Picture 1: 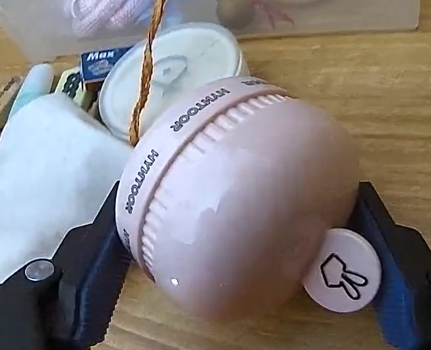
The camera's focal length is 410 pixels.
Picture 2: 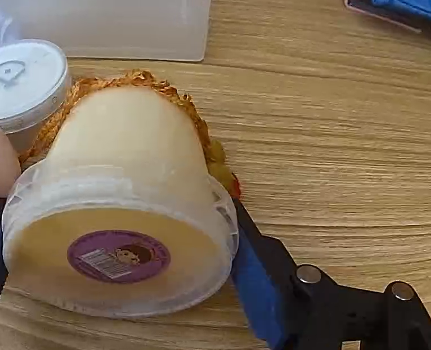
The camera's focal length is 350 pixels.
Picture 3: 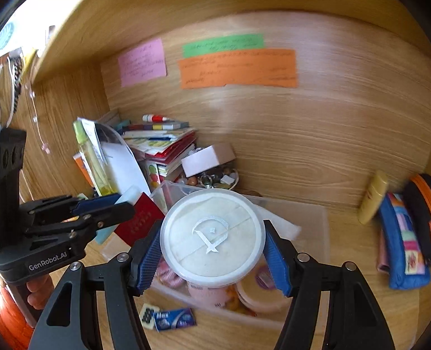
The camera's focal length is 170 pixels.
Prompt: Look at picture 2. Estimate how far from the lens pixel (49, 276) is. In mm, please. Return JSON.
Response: {"value_mm": 88}

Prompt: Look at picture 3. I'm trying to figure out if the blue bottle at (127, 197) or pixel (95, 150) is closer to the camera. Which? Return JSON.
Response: {"value": "blue bottle at (127, 197)"}

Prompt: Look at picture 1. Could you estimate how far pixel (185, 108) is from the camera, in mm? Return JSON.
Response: {"value_mm": 88}

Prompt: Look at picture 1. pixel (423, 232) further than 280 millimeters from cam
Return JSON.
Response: {"value": false}

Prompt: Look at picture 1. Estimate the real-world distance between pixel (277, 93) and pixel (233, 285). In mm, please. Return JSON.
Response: {"value_mm": 45}

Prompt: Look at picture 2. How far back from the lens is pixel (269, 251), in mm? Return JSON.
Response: {"value_mm": 93}

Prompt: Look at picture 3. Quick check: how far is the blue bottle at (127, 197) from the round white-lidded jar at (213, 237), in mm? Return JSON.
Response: {"value_mm": 104}

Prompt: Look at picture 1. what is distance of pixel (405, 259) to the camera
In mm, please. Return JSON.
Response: {"value_mm": 79}

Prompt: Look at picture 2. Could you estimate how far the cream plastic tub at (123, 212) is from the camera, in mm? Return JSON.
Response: {"value_mm": 73}

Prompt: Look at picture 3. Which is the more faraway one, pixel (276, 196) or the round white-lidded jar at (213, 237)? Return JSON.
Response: {"value": "pixel (276, 196)"}

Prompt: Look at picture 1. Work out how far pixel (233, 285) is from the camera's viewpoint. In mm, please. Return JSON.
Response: {"value_mm": 80}

